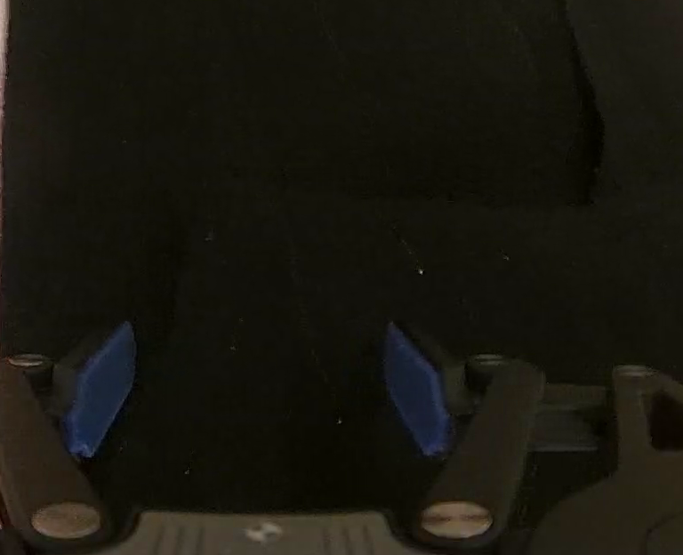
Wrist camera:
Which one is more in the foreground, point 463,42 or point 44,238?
point 44,238
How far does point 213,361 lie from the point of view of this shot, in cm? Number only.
15.8
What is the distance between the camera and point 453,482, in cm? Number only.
7.3
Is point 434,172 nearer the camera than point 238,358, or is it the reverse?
point 238,358
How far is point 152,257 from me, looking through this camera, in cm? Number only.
15.8
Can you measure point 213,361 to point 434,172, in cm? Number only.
9.2
